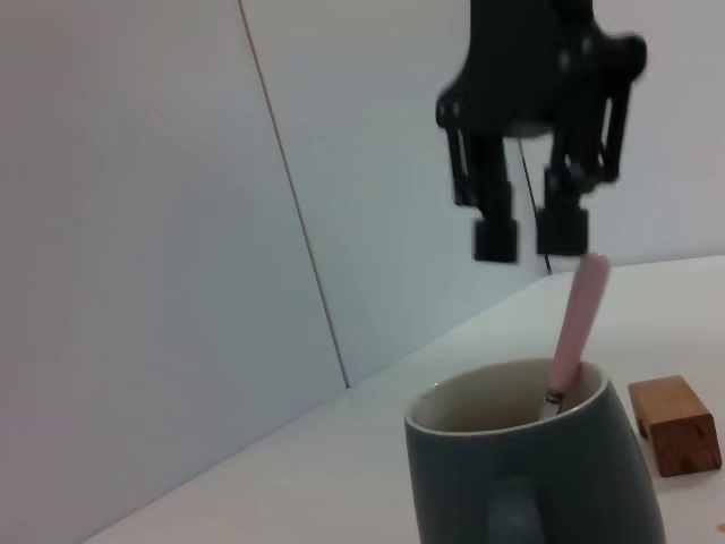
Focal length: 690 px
(1) Between the spot at [467, 230] and the cup at [532, 477], what's the distance, in centimeters?
Solution: 59.7 cm
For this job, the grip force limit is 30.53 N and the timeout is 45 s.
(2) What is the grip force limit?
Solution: The grip force limit is 30.53 N.
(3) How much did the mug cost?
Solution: I can't tell the mug's price from the photo.
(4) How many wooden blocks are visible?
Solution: There is one wooden block in view.
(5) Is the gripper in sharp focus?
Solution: No, it's blurry.
